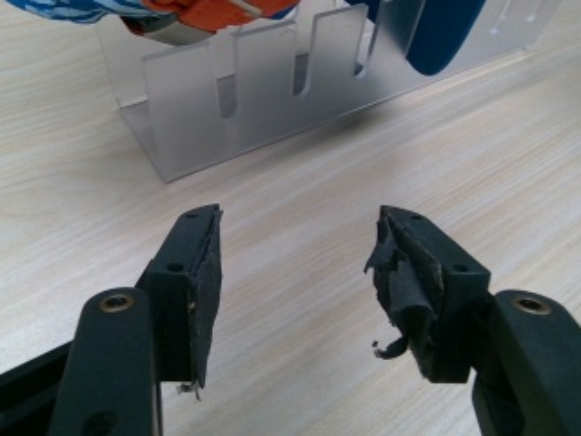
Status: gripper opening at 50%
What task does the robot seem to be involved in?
Handling items at a slotted rack
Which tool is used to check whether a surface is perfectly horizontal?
A spirit level
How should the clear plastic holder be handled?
Gently, without knocking or bending it
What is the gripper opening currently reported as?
The gripper opening is reported as 50%.
The spot at [33, 97] is how far from the spot at [434, 258]? Use inches.
9.3 in
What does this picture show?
A black two-fingered gripper with worn pads is open above a light wood-grain surface, facing a clear slotted plastic holder with colourful items at the top edge.
What's the distance to the spot at [33, 97] from the camera position? Use inches.
8.5 in
